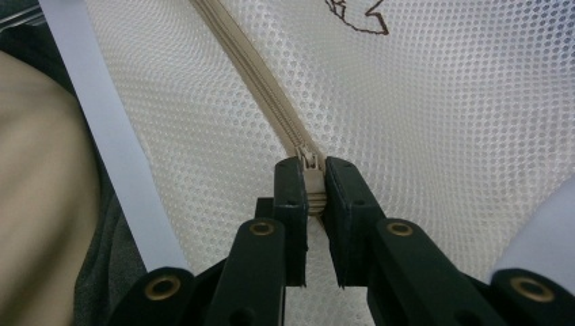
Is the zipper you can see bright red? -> No, the zipper is tan or beige.
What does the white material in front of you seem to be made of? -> It seems to be made of a woven or knitted mesh fabric with small holes.
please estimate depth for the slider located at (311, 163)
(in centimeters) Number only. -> 10.0
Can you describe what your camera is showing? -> My black gripper's fingers are on either side of the pull of a beige zipper on white mesh fabric, with part of a brown line design near the top and some tan and dark grey material at the left.
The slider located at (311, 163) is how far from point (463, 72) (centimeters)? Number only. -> 13.0
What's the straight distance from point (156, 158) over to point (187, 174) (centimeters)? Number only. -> 2.1
